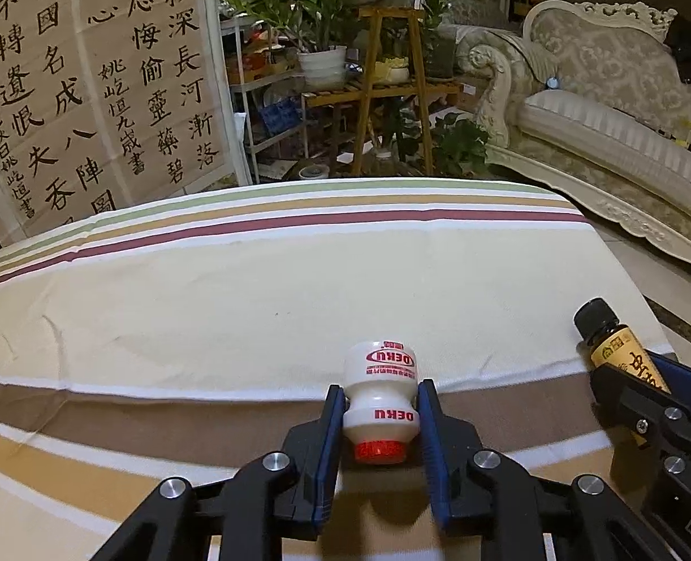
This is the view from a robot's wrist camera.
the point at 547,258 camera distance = 185 mm
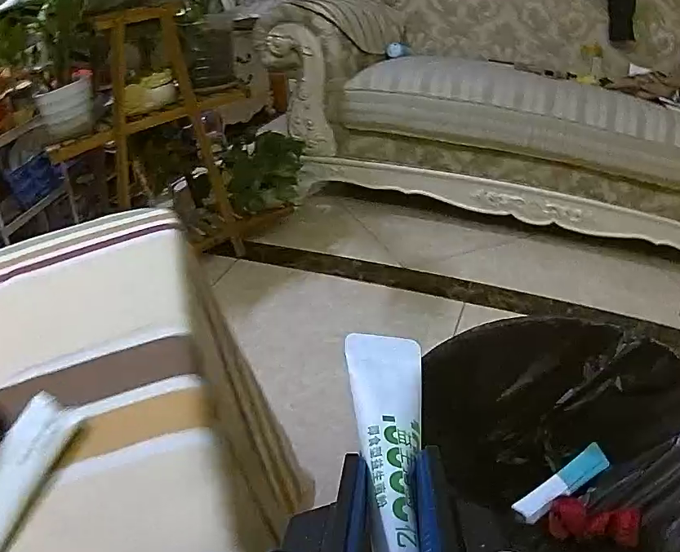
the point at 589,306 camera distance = 1221 mm
